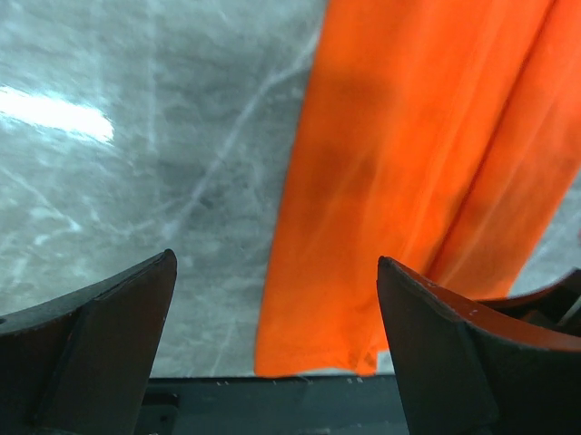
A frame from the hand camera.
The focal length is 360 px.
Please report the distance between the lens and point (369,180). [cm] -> Approx. 22.3 centimeters
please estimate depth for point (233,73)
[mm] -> Approx. 176 millimeters
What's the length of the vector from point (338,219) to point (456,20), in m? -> Approx. 0.130 meters
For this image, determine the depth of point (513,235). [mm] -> Approx. 286 millimeters
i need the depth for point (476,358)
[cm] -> Approx. 7.0 centimeters
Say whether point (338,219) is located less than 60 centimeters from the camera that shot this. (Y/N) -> Y
